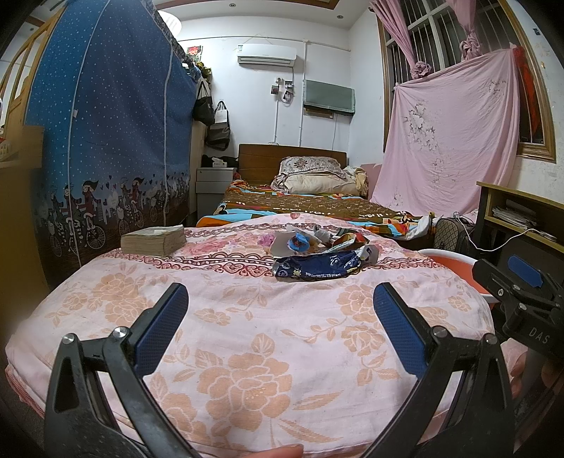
Where in the image do you see the blue fabric wardrobe, and how far from the camera (in meters)?
(x=105, y=140), 0.61 meters
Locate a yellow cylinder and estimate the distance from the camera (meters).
I don't see any yellow cylinder in this image.
Measure how much further back point (x=423, y=195) is relative to point (x=145, y=224). Answer in a sentence.
Along the optical axis, point (x=423, y=195) is offset behind point (x=145, y=224) by 0.37 meters.
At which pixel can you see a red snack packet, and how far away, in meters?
I can't answer that: there isn't a red snack packet in the photo.
